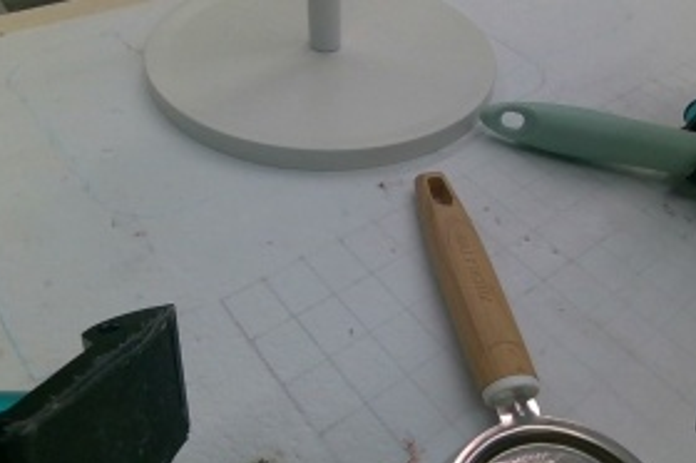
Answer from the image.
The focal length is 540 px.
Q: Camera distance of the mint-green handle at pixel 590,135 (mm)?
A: 275 millimeters
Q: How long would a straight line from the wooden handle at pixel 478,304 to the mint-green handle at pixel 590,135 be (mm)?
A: 133 millimeters
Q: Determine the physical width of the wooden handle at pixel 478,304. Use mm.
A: 21 millimeters
